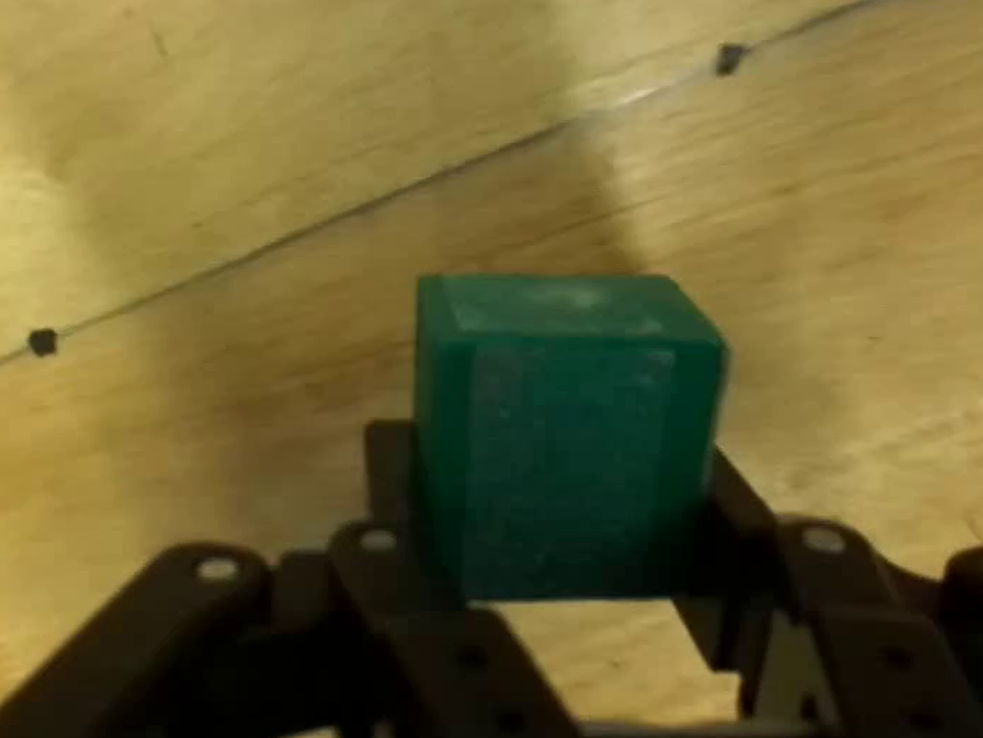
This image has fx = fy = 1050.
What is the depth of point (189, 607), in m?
0.110
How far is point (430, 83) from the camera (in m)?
0.183
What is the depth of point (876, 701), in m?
0.092
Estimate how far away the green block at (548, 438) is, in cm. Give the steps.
Real size ≈ 4.0 cm
Edges: (414, 438), (714, 438)
Apparent size = 714 − 414 = 300 px
Distance from the camera = focal length × real size / apparent size = 1050 × 4.0 / 300 = 14.0 cm
